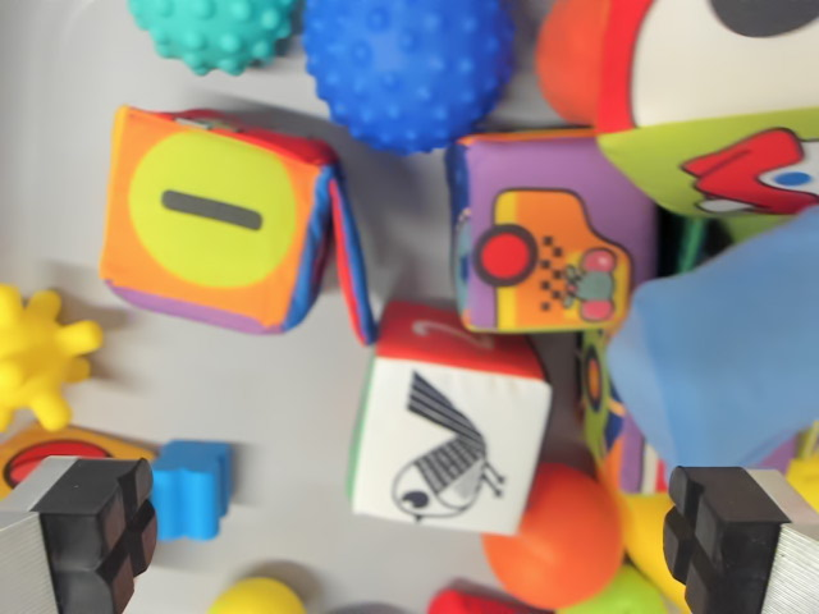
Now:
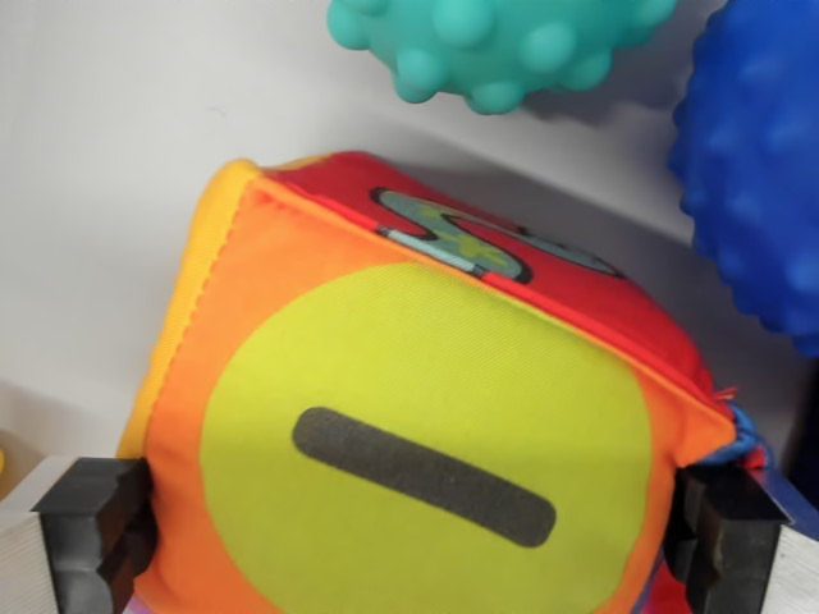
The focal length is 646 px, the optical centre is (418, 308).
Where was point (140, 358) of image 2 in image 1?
hidden
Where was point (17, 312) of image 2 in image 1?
[55, 222]
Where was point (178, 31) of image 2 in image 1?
[106, 68]
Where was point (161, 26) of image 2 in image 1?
[98, 67]
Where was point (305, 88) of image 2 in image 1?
[169, 83]
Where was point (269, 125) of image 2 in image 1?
[157, 104]
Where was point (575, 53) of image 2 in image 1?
[243, 43]
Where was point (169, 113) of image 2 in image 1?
[109, 107]
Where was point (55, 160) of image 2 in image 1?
[61, 141]
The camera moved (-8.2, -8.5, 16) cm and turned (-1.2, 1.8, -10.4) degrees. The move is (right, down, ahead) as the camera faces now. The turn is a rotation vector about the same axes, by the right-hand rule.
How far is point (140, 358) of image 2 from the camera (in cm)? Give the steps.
In image 1: hidden, so can't triangulate
Estimated depth ≈ 17.0 cm
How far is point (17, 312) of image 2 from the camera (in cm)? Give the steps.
In image 1: (55, 222)
Lens distortion: small
Corrected for the turn = (55, 222) rotated by (1.2, -1.8, 10.4) degrees = (50, 139)
Disparity in y = 139 − 312 = -173 px
Pixels from centre = 139 − 308 = -169 px
Depth = (focal length × move down − pixels from centre × move ahead) ÷ disparity = (646 × (-8.5) − (-169) × 16) ÷ (-173) = (-5491 − (-2704)) ÷ (-173) = -2787 ÷ (-173) = 16.1 cm
